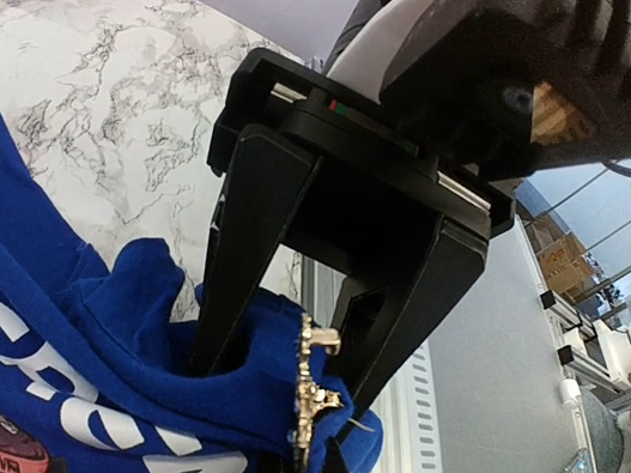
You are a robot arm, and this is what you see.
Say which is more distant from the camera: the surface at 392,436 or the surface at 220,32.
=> Probably the surface at 220,32.
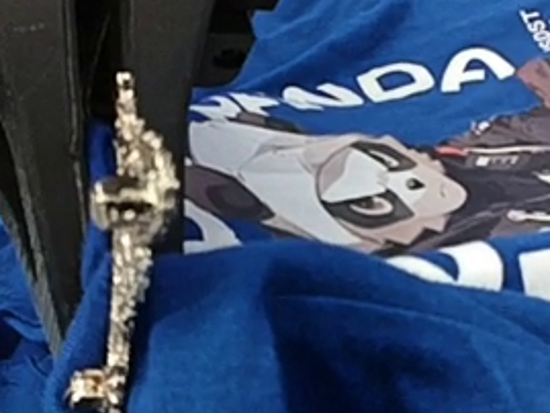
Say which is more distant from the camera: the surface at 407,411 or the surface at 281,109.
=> Probably the surface at 281,109.
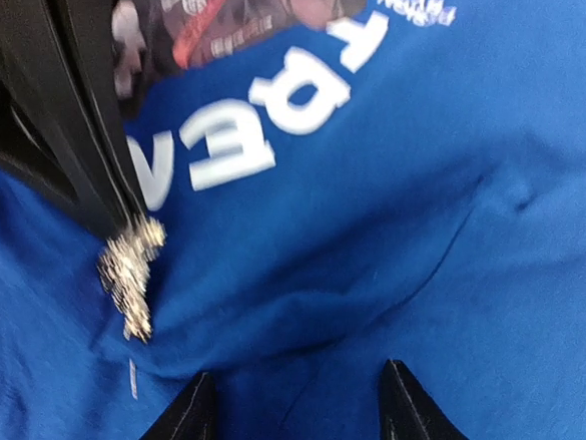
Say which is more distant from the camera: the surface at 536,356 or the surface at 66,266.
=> Probably the surface at 66,266.
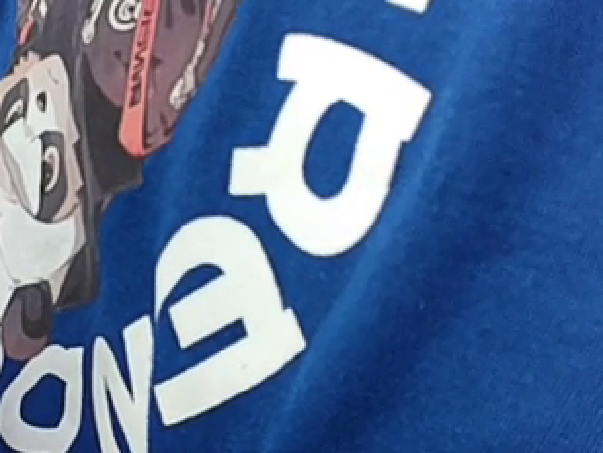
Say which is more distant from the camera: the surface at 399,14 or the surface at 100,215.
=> Probably the surface at 100,215.
